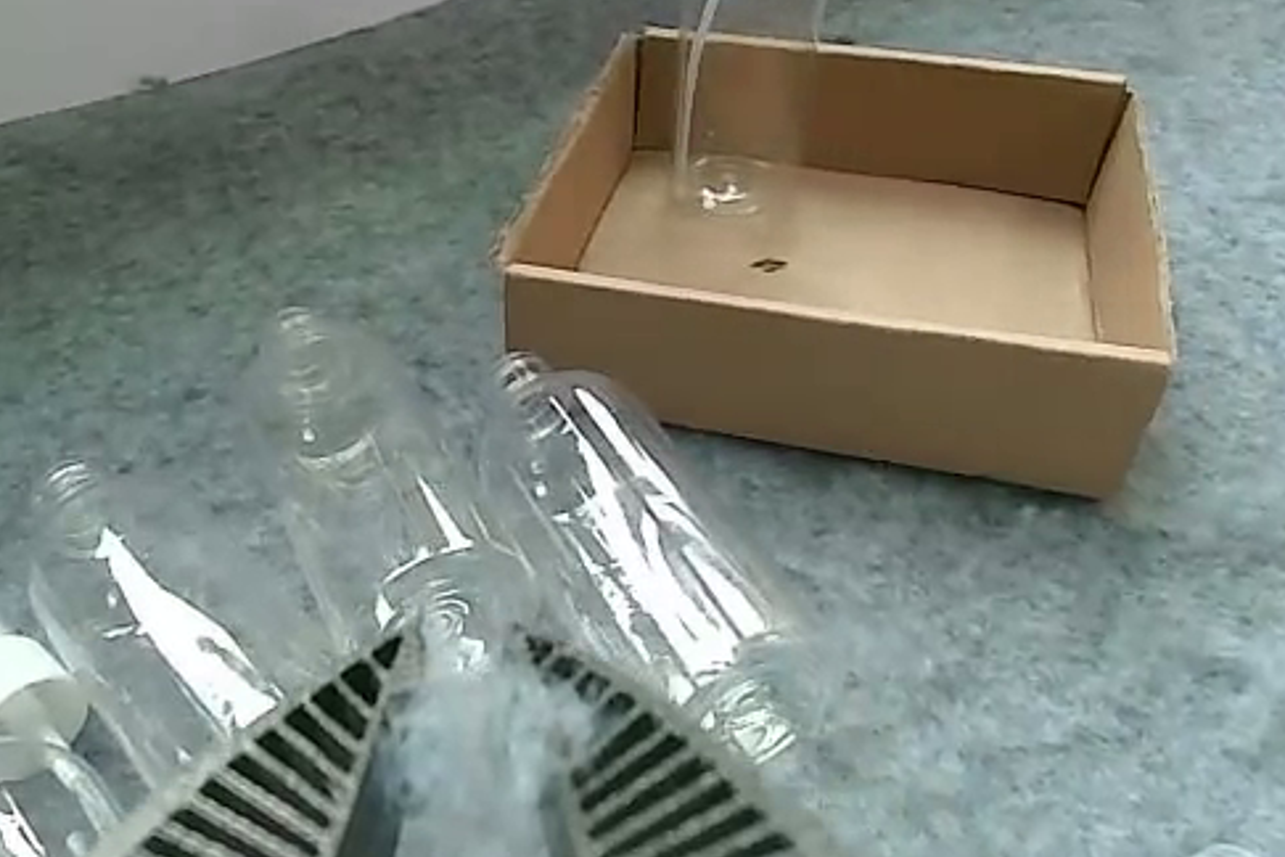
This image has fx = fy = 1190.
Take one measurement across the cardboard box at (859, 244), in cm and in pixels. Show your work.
Physical size ≈ 15.7 cm
Endpoints: (536, 189), (1167, 297)
Apparent size = √((1167 − 536)² + (297 − 189)²) = 640 px
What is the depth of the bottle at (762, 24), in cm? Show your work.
Physical size ≈ 3.9 cm
Endpoints: (683, 20), (818, 28)
Apparent size = √((818 − 683)² + (28 − 20)²) = 135 px
Depth = focal length × physical size ÷ apparent size = 1190 × 3.9 ÷ 135 = 34.4 cm
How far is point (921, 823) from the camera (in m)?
0.224
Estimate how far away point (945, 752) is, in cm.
23.5
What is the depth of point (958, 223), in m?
0.374
